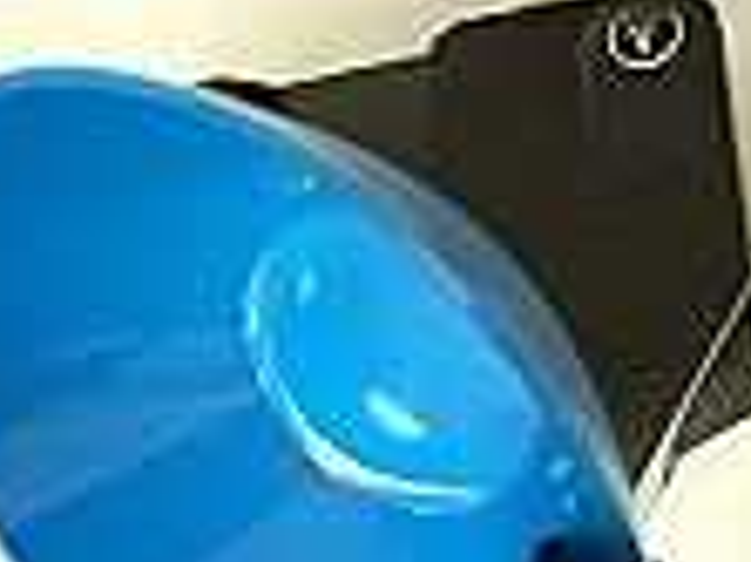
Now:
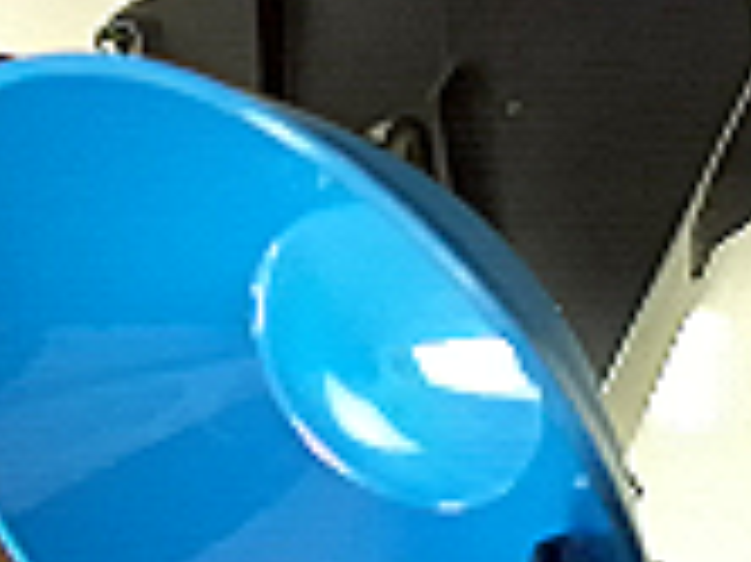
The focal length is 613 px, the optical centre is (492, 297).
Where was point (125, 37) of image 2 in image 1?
hidden
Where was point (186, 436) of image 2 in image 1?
moved
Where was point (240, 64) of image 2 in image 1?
hidden
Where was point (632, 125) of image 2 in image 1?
[616, 327]
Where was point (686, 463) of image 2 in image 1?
out of view
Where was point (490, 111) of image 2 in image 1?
hidden
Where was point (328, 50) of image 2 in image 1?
hidden
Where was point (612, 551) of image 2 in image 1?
on the gripper
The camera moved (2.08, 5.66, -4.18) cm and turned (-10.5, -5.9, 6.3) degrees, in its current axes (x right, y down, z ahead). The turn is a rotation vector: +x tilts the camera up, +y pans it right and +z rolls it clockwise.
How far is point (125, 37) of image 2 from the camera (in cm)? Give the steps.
Match in image 1: hidden, so can't triangulate
Depth by eye ≈ 63.1 cm
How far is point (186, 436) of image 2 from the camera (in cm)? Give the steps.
Match in image 1: it moved, so can't triangulate
Depth by eye ≈ 18.3 cm
